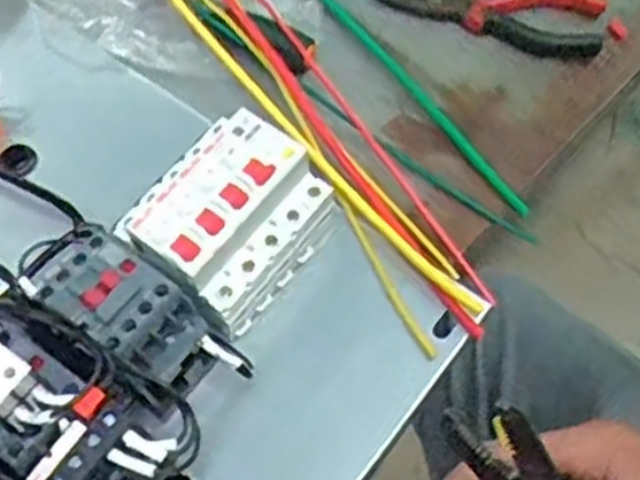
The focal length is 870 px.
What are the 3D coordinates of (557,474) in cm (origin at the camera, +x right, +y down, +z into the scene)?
(9.1, 9.0, 32.6)

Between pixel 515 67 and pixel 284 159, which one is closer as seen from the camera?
pixel 284 159

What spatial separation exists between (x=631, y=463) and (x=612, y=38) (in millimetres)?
330

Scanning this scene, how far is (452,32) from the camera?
574 mm

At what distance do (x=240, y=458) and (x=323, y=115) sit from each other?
0.680 feet

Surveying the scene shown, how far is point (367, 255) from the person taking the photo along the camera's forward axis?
492mm

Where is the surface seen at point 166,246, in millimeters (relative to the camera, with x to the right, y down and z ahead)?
(-74, 3, 419)

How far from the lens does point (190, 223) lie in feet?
1.39

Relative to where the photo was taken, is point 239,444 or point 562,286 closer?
point 239,444

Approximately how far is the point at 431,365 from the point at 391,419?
37 mm

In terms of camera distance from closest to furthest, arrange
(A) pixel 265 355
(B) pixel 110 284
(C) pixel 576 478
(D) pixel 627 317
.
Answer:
(C) pixel 576 478, (B) pixel 110 284, (A) pixel 265 355, (D) pixel 627 317

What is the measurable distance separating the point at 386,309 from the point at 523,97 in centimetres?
17.5

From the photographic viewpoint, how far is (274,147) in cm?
44.3

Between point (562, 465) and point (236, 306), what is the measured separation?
0.582ft

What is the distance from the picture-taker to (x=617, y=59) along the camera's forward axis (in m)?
0.57

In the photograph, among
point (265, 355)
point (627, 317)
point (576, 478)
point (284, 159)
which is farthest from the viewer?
point (627, 317)

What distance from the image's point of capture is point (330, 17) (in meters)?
0.58

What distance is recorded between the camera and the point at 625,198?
3.979 feet

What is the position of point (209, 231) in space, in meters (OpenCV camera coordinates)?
(-0.053, -0.004, 0.423)

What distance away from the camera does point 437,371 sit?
1.520 ft

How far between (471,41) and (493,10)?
29 mm

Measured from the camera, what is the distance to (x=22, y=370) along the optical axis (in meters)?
0.35

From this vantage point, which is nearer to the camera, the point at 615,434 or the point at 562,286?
the point at 615,434
